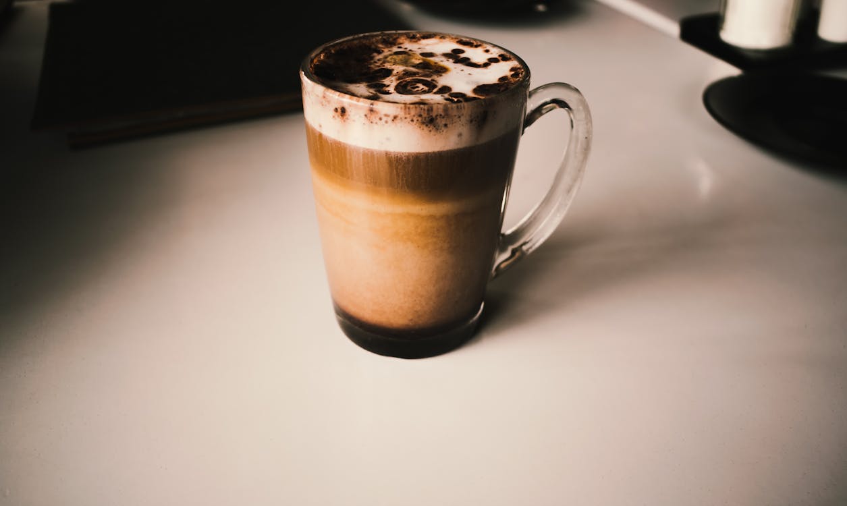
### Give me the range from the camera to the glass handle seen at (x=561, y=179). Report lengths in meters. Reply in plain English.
The range from the camera to the glass handle seen at (x=561, y=179) is 0.376 meters.

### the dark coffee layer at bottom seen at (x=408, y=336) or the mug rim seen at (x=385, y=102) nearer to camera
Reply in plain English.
Between the dark coffee layer at bottom seen at (x=408, y=336) and the mug rim seen at (x=385, y=102), the one that comes first in depth is the mug rim.

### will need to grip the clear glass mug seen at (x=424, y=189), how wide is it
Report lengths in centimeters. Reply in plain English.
The span of the clear glass mug seen at (x=424, y=189) from edge to edge is 9.0 centimeters.

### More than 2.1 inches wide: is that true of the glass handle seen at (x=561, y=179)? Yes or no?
No.

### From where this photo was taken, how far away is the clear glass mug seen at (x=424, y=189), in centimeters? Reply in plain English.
The camera is separated from the clear glass mug seen at (x=424, y=189) by 31.8 centimeters.

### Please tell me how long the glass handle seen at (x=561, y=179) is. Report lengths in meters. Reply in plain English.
The maximum extent of the glass handle seen at (x=561, y=179) is roughly 0.079 meters.

